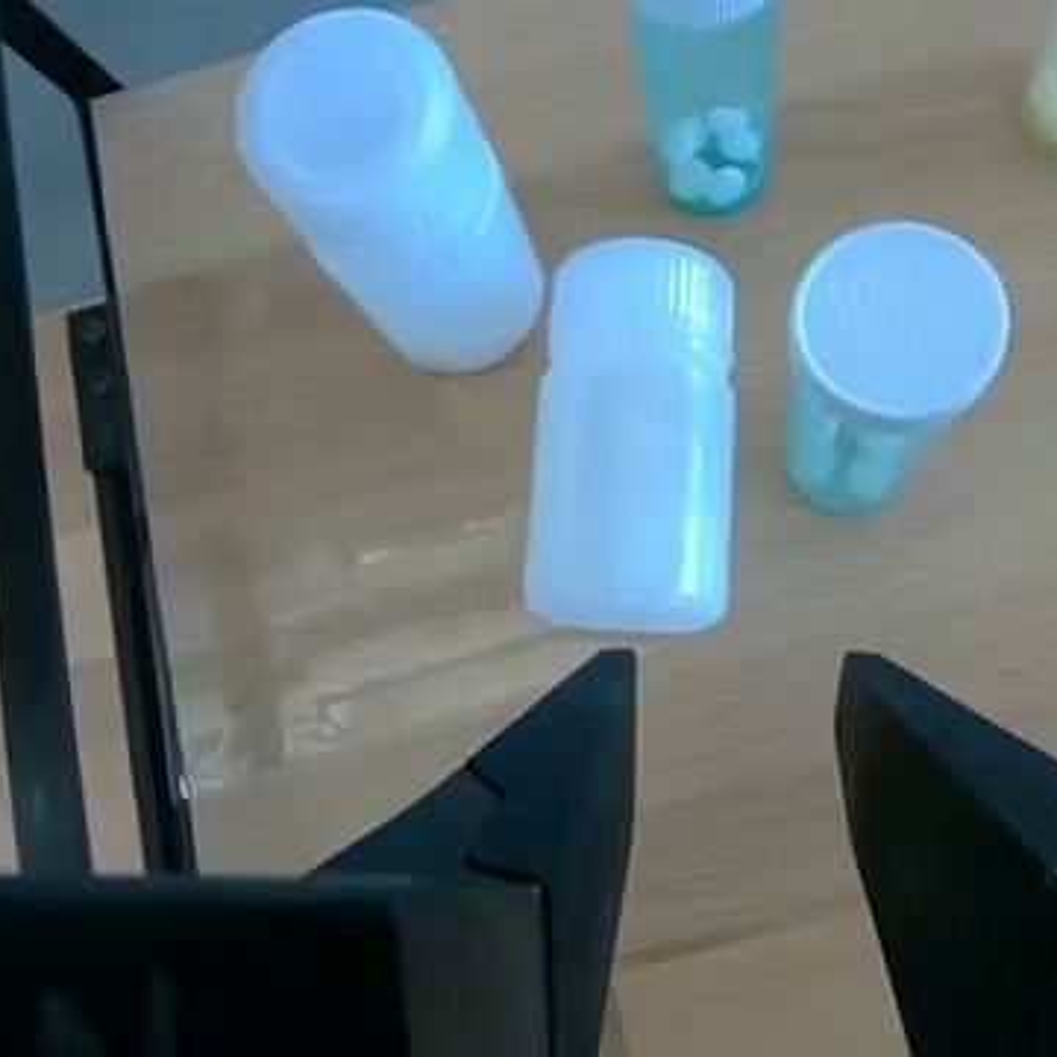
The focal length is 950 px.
the white lid at (x=896, y=309) est. width: 0.03 metres
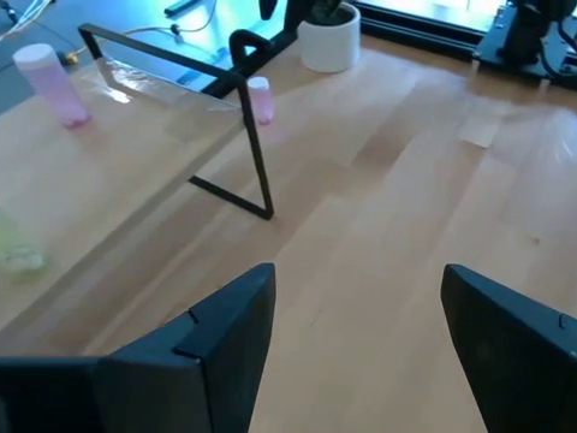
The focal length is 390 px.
the pink bottle at (x=36, y=60) est. width: 0.03 metres
